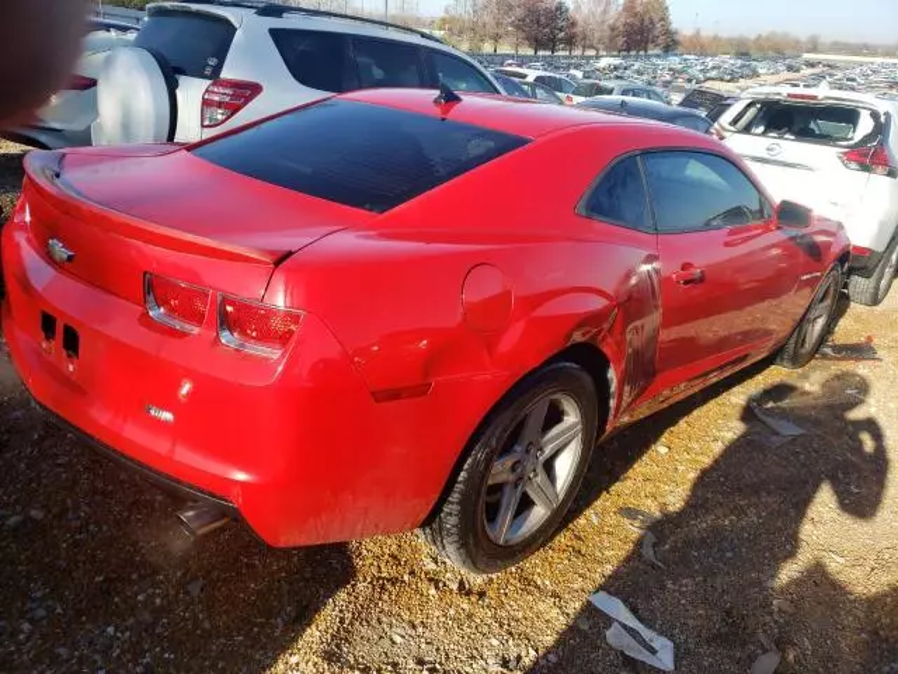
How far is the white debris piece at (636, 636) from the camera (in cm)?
234.2
